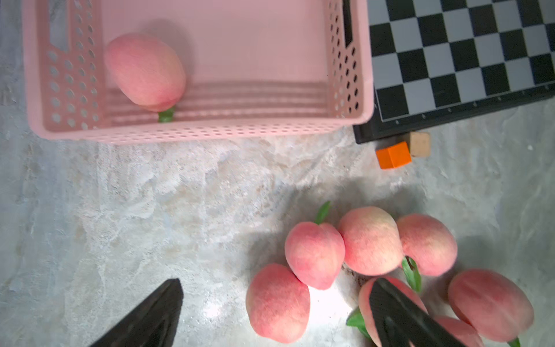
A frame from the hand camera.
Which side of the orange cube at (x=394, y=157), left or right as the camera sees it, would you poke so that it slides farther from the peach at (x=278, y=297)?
left
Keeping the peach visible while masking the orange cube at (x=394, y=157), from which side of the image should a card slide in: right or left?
right
